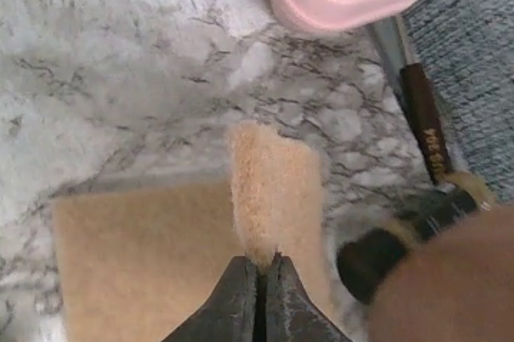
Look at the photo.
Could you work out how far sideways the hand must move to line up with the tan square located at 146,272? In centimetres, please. 5.7 centimetres left
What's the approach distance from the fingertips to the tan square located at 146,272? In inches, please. 2.9 inches
